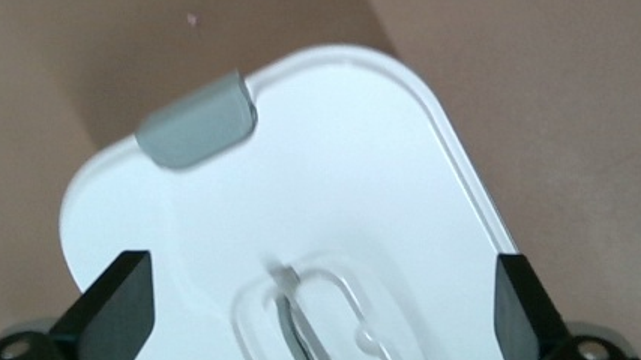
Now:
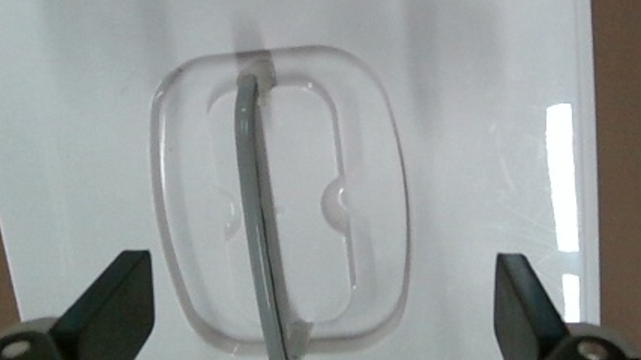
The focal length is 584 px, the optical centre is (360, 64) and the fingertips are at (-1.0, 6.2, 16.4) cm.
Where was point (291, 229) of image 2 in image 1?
out of view
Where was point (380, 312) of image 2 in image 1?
out of view
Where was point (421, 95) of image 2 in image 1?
[391, 260]
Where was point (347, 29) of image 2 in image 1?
[329, 237]
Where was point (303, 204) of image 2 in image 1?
[345, 346]
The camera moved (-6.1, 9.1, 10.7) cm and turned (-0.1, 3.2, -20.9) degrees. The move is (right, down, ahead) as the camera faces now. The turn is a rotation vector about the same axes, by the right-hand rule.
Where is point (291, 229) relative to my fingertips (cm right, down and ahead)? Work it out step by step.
Same point in image 1: out of view, so can't triangulate
Estimated depth ≈ 22.5 cm
Right of the camera = (x - centre x) · depth / focal length = (291 - 360) · 22.5 / 584 = -2.7 cm
Down from the camera = (y - centre y) · depth / focal length = (229 - 64) · 22.5 / 584 = 6.4 cm
Offset = (right, down, depth) - fingertips = (-2.7, 6.4, 22.5) - (-1.0, 6.2, 16.4) = (-1.7, 0.2, 6.1) cm
Between the fingers? no
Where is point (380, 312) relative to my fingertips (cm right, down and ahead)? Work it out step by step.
Same point in image 1: out of view, so can't triangulate
Estimated depth ≈ 23.2 cm
Right of the camera = (x - centre x) · depth / focal length = (380 - 360) · 23.2 / 584 = 0.8 cm
Down from the camera = (y - centre y) · depth / focal length = (312 - 64) · 23.2 / 584 = 9.9 cm
Offset = (right, down, depth) - fingertips = (0.8, 9.9, 23.2) - (-1.0, 6.2, 16.4) = (1.8, 3.7, 6.8) cm
Between the fingers? no
